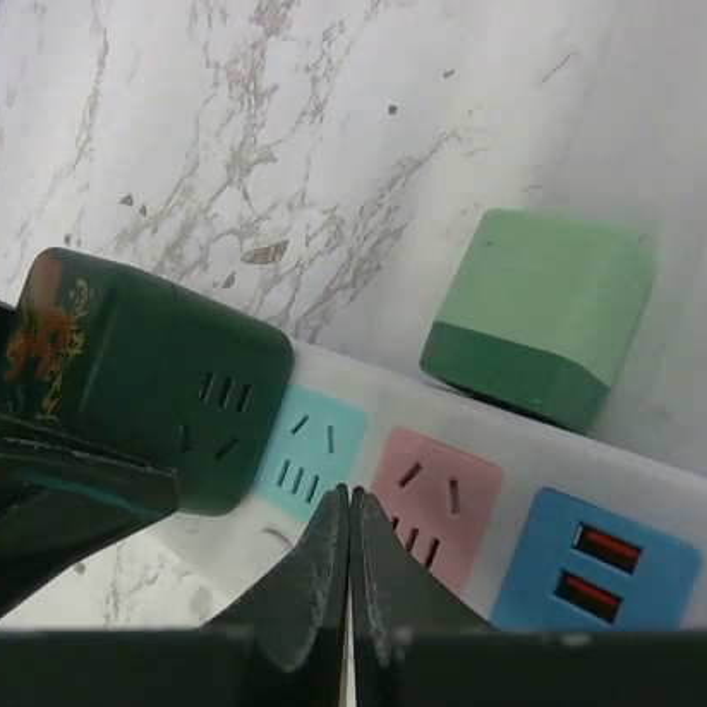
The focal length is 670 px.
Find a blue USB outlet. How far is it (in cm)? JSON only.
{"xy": [591, 567], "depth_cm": 12.8}
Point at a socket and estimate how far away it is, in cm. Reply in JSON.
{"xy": [438, 489], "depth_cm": 15.4}
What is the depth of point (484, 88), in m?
0.21
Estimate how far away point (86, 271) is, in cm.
15.9
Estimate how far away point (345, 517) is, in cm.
12.8
